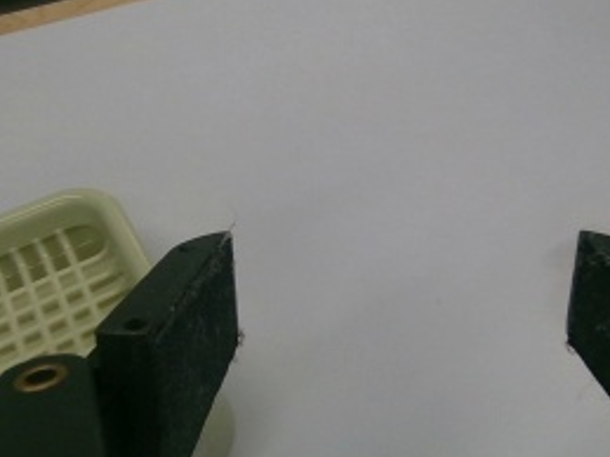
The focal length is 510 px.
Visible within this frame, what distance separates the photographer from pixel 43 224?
214 mm

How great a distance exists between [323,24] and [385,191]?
16.3 cm

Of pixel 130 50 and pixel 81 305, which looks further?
pixel 130 50

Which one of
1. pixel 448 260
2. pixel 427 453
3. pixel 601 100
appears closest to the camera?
pixel 427 453

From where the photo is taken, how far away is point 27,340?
194 millimetres

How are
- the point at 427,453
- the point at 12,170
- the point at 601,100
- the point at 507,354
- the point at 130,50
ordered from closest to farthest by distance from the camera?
the point at 427,453, the point at 507,354, the point at 12,170, the point at 601,100, the point at 130,50

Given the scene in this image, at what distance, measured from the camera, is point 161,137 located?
285 mm

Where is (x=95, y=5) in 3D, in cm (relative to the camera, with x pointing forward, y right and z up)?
(38.6, -15.1, 16.2)

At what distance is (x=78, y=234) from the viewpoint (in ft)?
0.723

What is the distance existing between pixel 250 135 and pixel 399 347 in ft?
0.478

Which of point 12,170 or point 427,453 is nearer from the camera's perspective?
point 427,453

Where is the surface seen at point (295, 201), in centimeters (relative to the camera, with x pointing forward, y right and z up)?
(25.3, -0.4, 1.3)

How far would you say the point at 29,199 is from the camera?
0.259m

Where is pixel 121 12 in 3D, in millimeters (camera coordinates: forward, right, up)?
(372, -128, 151)

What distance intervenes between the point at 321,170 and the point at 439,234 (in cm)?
7.0

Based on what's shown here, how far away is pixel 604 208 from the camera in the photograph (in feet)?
0.795

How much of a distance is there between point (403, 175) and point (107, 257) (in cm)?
14.5

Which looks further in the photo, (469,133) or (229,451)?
(469,133)

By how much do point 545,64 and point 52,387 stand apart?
342mm

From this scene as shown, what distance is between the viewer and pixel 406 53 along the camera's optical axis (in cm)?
33.3

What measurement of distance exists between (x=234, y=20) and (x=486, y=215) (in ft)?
0.754

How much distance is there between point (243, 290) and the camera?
221 millimetres

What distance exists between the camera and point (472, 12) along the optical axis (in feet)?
1.199
